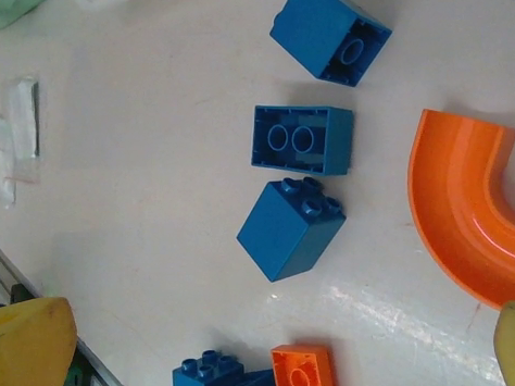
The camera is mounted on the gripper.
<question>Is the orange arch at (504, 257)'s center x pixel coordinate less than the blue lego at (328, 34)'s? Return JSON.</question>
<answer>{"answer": "no"}</answer>
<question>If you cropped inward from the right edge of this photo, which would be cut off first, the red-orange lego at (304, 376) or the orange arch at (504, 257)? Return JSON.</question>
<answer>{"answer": "the orange arch"}</answer>
